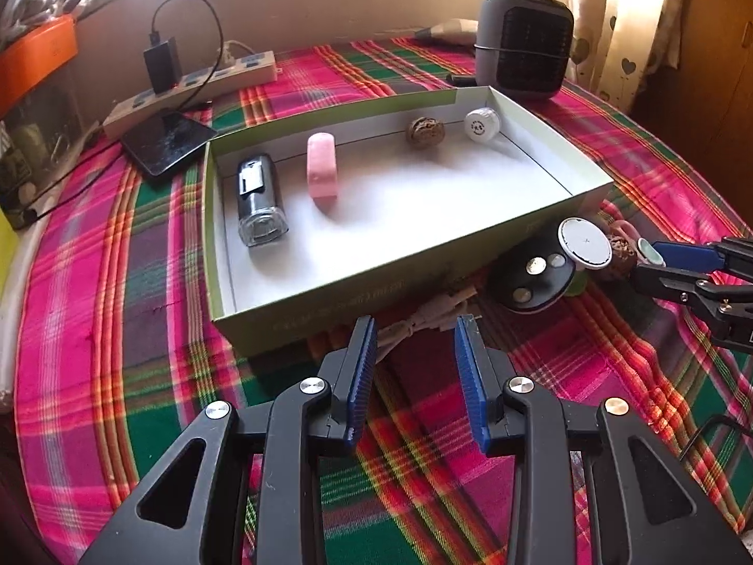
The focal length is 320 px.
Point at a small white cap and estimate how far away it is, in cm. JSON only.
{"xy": [482, 125], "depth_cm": 24.0}
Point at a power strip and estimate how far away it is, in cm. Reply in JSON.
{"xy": [258, 69], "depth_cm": 31.3}
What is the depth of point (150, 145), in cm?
22.1
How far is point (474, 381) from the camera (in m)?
0.081
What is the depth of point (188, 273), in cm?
15.1
